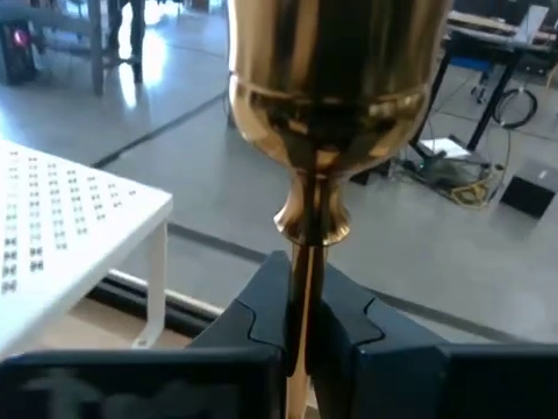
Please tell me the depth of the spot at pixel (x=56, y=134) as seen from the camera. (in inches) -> 92.1 in
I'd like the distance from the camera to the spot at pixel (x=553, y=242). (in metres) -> 2.315 m
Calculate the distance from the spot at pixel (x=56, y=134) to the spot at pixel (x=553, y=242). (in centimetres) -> 314.5 cm
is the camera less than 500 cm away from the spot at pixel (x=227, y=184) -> Yes
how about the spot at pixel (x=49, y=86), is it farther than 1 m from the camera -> Yes
